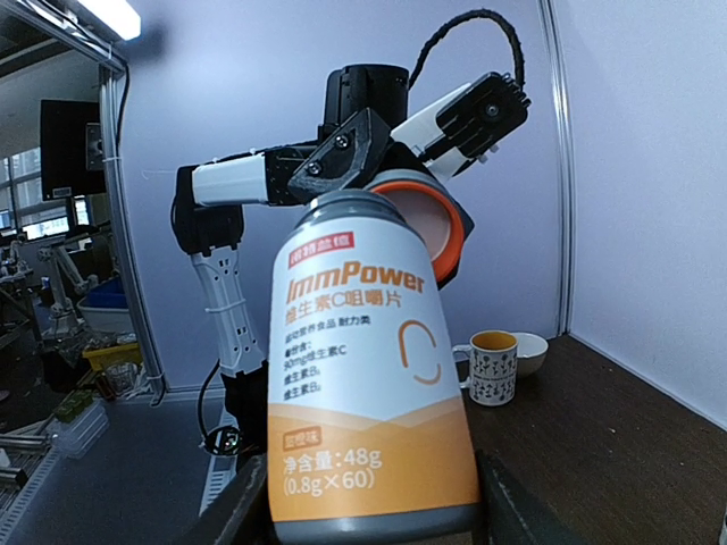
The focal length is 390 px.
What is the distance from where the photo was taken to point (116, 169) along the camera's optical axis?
0.645m

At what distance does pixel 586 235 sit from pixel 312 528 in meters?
0.943

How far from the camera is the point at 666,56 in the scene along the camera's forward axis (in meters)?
0.486

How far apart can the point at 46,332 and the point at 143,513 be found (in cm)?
102.1

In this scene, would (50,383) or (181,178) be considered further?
(50,383)

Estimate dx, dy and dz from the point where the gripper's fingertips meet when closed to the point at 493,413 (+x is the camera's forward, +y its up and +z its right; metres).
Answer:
(0.539, -0.202, 0.221)

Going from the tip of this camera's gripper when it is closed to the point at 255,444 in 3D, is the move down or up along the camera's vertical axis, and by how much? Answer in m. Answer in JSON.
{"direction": "down", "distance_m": 0.237}

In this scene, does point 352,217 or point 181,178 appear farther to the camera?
point 181,178

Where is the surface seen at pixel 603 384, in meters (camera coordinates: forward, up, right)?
(0.652, -0.230, 0.471)

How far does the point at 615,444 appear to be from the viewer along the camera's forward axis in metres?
0.483

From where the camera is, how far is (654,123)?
562mm

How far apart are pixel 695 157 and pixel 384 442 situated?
0.741 m

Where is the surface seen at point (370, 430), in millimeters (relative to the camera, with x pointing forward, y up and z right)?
(71, -32, 0)

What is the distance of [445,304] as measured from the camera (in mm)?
870

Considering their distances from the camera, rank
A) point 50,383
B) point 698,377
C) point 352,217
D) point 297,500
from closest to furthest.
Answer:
point 297,500, point 352,217, point 698,377, point 50,383

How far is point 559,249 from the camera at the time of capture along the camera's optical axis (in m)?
0.909

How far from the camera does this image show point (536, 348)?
728 mm

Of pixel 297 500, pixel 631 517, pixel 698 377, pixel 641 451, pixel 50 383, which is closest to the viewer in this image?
pixel 297 500

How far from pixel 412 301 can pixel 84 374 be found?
1123 millimetres

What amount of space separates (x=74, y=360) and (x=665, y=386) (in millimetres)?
1424

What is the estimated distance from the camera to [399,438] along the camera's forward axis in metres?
0.071

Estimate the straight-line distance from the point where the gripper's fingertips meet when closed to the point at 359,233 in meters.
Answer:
0.065

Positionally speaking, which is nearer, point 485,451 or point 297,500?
point 297,500

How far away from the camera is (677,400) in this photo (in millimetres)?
543

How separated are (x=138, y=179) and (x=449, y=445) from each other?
2.615 ft

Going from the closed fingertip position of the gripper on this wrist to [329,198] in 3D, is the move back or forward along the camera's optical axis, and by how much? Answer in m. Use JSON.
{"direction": "forward", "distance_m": 0.027}

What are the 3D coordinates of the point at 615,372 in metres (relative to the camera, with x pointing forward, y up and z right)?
(0.679, -0.217, 0.519)
